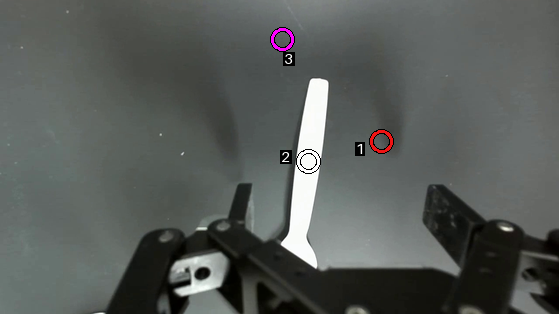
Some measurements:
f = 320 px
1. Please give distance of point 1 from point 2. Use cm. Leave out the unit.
4.2
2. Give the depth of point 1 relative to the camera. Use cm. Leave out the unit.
18.1
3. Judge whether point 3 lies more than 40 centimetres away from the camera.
No.
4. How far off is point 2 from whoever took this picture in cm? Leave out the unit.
18.1
